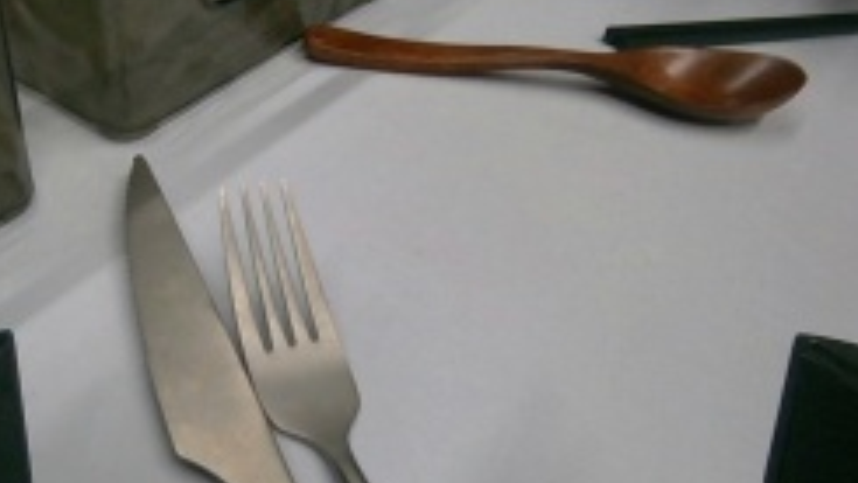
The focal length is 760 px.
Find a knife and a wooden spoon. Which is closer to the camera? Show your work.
Knife: pixel (218, 428), depth ≈ 16.6 cm
Wooden spoon: pixel (712, 85), depth ≈ 27.2 cm
Depths: 16.6 < 27.2
Answer: knife
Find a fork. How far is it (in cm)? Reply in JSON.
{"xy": [288, 344], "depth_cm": 19.1}
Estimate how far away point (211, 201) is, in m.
0.22
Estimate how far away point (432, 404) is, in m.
0.18
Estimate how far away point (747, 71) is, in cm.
27.4
